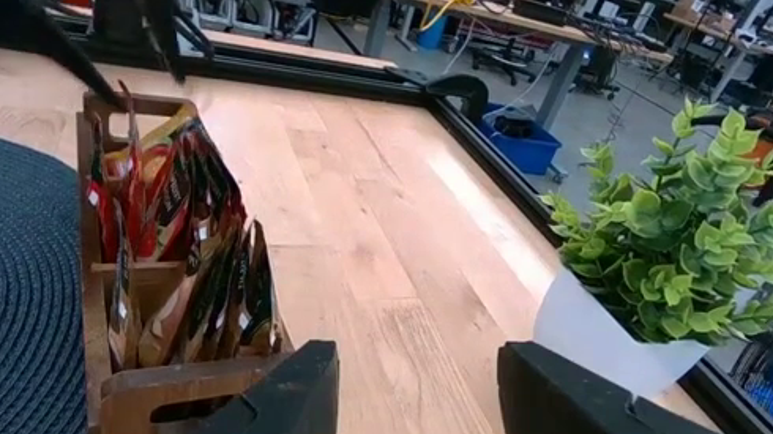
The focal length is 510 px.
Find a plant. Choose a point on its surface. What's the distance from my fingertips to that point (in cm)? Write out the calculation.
Where the fingertips would meet: at (418, 350), depth ≈ 10.9 cm
Plant: at (672, 245), depth ≈ 23.1 cm
Forward = object depth - fingertip depth = 23.1 - 10.9 = 12.2 cm
Right of the fingertips ≈ 12.9 cm
Down from the fingertips ≈ -2.7 cm
Distance = sqrt(forward^2 + right^2 + down^2) = sqrt(12.2^2 + 12.9^2 + (-2.7)^2) = 18.0 cm
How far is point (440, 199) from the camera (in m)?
0.466
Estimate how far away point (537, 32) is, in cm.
232.3
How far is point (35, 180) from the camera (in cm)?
33.4
